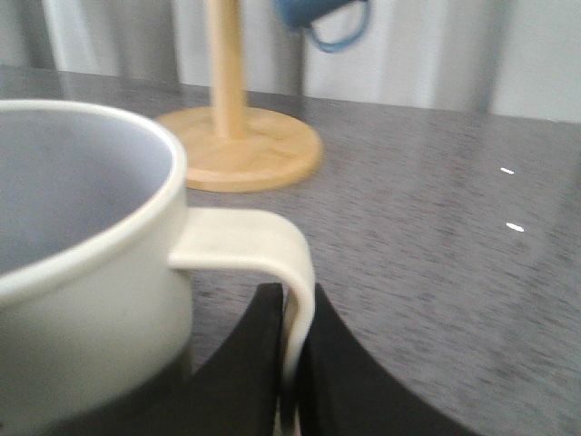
Please tell me whether the spot at <186, 100> or the spot at <162, 273> is farther from the camera.
a: the spot at <162, 273>
b: the spot at <186, 100>
-> b
Assess if the spot at <54, 197> is at a larger distance from the camera than the spot at <386, 34>.
a: No
b: Yes
-> a
Estimate how far the spot at <54, 197> lies from the spot at <58, 94> in the physical scene.
a: 35.5 cm
b: 100.9 cm
c: 59.9 cm
d: 170.0 cm
-> a
Which of the spot at <558, 20> or the spot at <55, 340> is the shorter distance from the camera?
a: the spot at <55, 340>
b: the spot at <558, 20>
-> a
Depth to the spot at <58, 94>, please.
a: 42.5 cm
b: 77.0 cm
-> a
For the log: distance between the spot at <386, 34> and the spot at <162, 273>?
a: 19.4 cm
b: 9.5 cm
c: 4.7 cm
d: 39.7 cm
-> d
